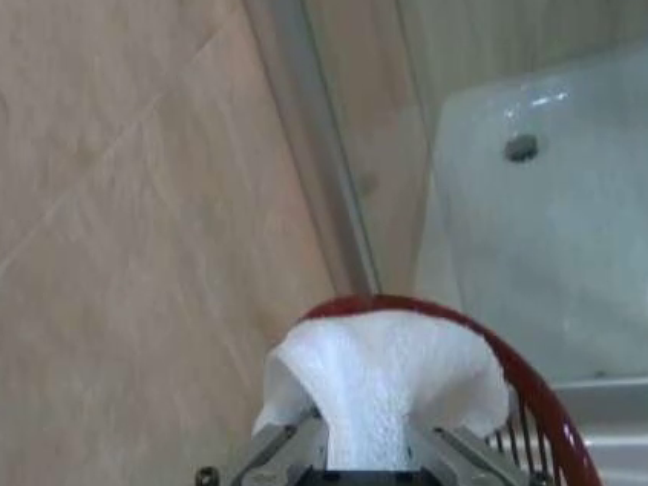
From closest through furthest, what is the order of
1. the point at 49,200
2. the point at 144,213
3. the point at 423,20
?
the point at 49,200, the point at 144,213, the point at 423,20

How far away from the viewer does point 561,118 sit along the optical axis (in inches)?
15.62

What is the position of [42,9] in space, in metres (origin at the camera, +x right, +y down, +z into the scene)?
(-0.135, -0.084, 0.241)

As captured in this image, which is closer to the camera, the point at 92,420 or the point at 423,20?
the point at 92,420

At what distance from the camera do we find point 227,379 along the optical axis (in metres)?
0.342

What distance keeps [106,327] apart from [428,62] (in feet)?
0.922

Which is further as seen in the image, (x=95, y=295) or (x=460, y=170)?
(x=460, y=170)

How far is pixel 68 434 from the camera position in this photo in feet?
0.770

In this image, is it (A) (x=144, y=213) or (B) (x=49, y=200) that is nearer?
(B) (x=49, y=200)

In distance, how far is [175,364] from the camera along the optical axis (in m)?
0.299

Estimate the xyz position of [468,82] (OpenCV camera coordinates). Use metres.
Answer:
(0.116, -0.097, 0.402)

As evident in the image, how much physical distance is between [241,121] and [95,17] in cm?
12.9

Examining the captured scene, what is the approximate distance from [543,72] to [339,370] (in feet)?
1.000

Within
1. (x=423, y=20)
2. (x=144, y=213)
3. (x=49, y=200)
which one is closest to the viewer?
(x=49, y=200)

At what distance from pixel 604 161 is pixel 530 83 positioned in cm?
8.0

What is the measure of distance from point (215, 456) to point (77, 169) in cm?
16.0

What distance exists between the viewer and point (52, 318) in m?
0.233

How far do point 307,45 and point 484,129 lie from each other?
0.155m

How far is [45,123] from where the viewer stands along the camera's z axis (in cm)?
23.7

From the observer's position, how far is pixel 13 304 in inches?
8.53

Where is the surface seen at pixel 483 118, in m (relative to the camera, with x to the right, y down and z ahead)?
(0.131, -0.077, 0.411)

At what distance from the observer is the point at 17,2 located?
0.753ft

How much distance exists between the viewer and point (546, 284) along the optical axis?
0.460m
